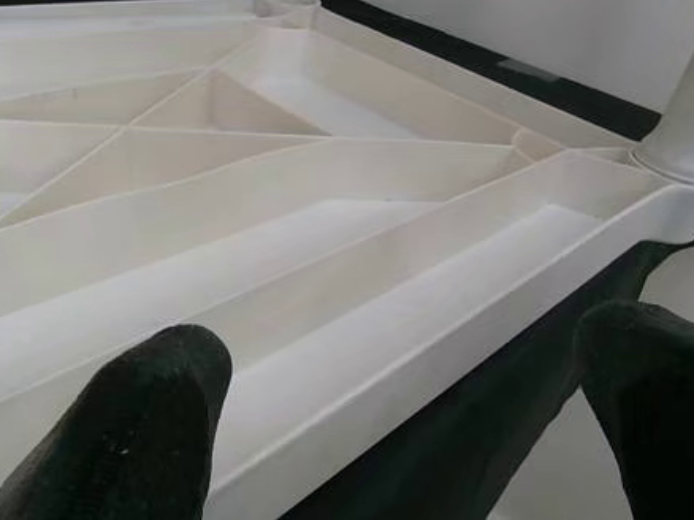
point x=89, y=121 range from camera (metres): 0.315
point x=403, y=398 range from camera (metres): 0.213
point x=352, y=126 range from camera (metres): 0.413
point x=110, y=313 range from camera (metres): 0.229
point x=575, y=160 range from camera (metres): 0.341
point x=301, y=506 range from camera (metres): 0.191
